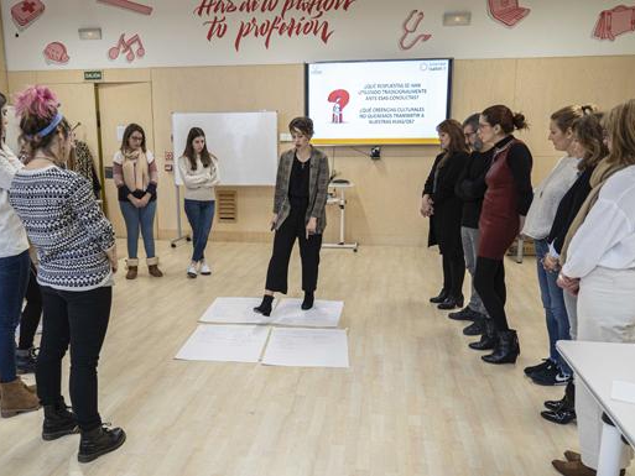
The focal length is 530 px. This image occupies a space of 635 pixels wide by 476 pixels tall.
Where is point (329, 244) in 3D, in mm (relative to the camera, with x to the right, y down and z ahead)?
(150, 76, 6547)

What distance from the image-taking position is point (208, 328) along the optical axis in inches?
143

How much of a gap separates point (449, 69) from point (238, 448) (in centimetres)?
505

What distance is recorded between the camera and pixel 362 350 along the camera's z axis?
10.8 feet

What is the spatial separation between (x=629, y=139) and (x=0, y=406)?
287cm

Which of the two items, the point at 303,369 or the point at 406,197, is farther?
the point at 406,197

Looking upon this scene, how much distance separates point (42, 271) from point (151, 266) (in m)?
3.10

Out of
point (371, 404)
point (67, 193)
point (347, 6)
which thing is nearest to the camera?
point (67, 193)

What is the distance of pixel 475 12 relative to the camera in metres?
5.96

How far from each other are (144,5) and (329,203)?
330 cm

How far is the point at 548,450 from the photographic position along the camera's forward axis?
7.44 ft

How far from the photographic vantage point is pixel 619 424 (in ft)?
4.07

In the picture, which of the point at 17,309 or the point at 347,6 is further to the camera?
the point at 347,6

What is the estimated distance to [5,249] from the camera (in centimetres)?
227

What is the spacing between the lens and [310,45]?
625 centimetres

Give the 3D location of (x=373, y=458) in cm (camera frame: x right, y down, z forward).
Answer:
(23, 90, 219)

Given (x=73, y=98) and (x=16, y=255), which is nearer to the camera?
(x=16, y=255)

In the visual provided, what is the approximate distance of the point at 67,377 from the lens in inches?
111

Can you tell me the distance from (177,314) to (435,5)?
4.46 m

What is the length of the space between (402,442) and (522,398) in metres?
0.78

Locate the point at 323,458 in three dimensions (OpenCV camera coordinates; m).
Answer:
(0.02, 0.91, 2.18)

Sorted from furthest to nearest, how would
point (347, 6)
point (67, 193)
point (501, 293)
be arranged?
point (347, 6), point (501, 293), point (67, 193)

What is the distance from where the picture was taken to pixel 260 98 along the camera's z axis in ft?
21.1
